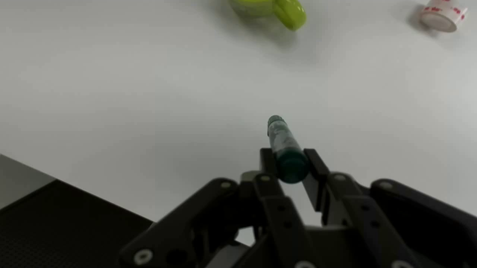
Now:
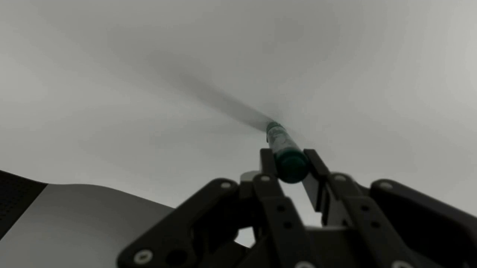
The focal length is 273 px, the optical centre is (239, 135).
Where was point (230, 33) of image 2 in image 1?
[328, 130]
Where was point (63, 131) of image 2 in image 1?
hidden
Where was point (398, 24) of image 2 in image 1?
[428, 125]
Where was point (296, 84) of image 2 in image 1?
[369, 160]
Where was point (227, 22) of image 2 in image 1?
[328, 125]
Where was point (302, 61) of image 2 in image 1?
[372, 146]
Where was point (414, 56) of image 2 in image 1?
[442, 142]
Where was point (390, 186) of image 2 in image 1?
on the gripper
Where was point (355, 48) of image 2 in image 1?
[404, 138]
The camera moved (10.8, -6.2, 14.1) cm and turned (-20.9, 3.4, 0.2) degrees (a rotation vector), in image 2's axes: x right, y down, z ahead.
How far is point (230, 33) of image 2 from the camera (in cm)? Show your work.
In image 1: (328, 130)
Lens distortion: small
Without the rotation = (328, 130) rotated by (20.9, -3.4, -0.2) degrees = (316, 26)
Disparity in x = 316 - 230 = 86 px
Pixels from centre = 316 - 239 = 77 px
Depth = (focal length * move right - pixels from centre * move ahead) / disparity = (273 * 10.8 - 77 * 14.1) / 86 = (2948.4 - 1085.7) / 86 = 1862.7 / 86 = 21.7 cm
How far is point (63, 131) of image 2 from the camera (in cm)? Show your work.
In image 1: hidden, so can't triangulate
Depth ≈ 27.5 cm
